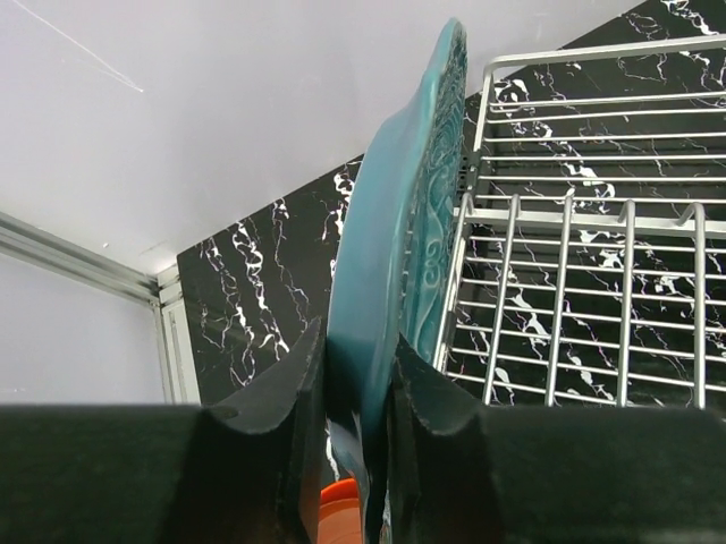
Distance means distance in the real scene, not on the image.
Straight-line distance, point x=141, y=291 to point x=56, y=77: thirty-four centimetres.
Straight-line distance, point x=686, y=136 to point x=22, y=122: sixty-six centimetres.
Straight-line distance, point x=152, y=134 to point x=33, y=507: fifty centimetres.
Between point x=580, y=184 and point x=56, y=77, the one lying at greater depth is point x=580, y=184.
